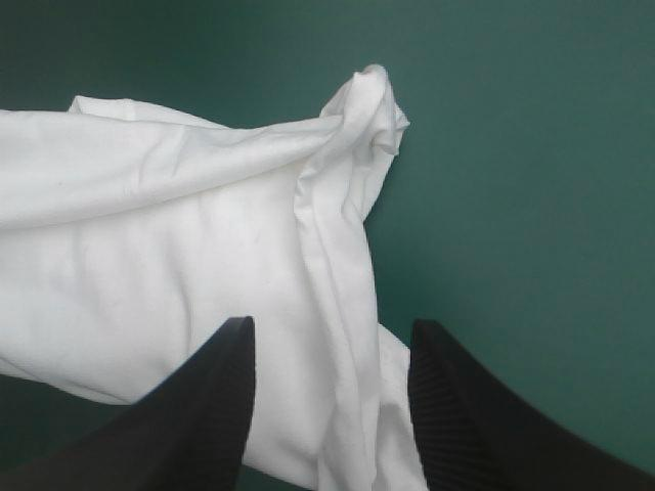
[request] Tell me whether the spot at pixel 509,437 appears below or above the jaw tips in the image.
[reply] Below.
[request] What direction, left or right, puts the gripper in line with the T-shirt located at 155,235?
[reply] Left.
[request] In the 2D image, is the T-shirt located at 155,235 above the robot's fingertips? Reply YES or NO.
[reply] YES.
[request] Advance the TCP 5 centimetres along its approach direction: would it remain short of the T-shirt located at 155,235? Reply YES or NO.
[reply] YES.
